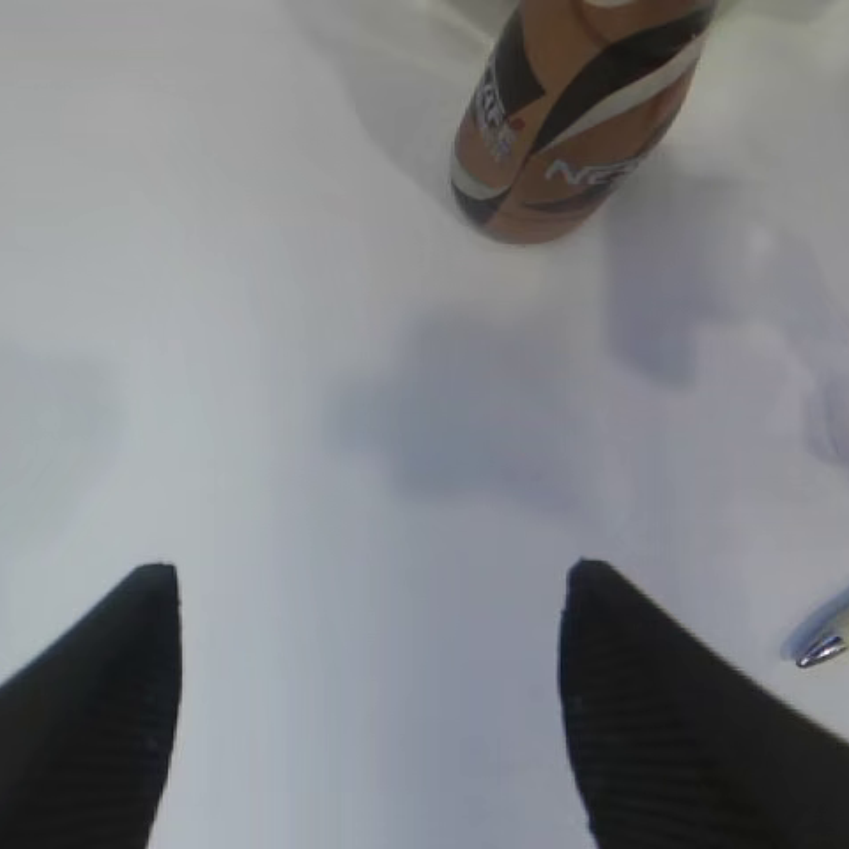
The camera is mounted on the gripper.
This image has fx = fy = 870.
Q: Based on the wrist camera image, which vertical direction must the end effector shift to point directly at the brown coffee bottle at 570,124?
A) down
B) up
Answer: B
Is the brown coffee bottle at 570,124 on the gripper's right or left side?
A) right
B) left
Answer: A
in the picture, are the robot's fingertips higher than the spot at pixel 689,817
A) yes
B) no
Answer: A
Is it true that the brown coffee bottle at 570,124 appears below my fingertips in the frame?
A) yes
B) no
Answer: B
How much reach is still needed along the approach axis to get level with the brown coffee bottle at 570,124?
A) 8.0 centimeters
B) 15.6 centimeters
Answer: B
